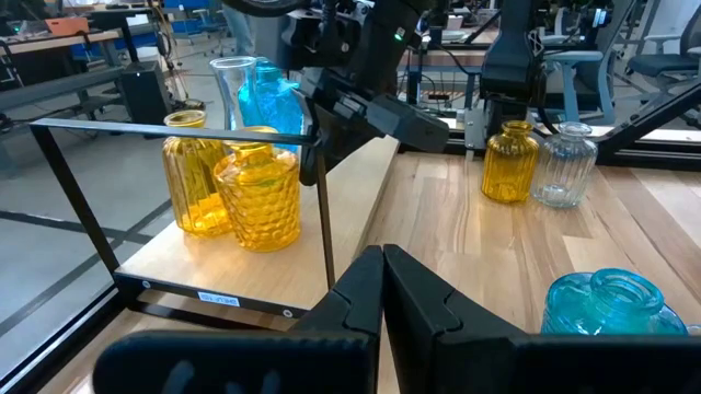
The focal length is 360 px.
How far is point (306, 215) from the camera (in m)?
0.378
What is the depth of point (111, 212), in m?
2.127
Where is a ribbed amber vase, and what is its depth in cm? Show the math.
Position in the image: (256, 174)
Edge pixels: (222, 197), (299, 195)
Span in the image = sqrt((299 - 222)^2 + (197 - 195)^2) = 77 px
Actual span: about 6.6 cm
Distance from the camera = focal length * actual span / span in the image = 360 * 6.6 / 77 = 30.9 cm
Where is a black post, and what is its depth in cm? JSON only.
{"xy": [39, 130], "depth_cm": 23.8}
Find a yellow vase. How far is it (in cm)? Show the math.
Position in the image: (512, 147)
Edge pixels: (502, 202), (517, 121)
Span in the image = sqrt((517 - 502)^2 + (202 - 121)^2) = 82 px
Actual span: about 10.3 cm
Distance from the camera = focal length * actual span / span in the image = 360 * 10.3 / 82 = 45.2 cm
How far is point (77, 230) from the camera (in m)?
1.977
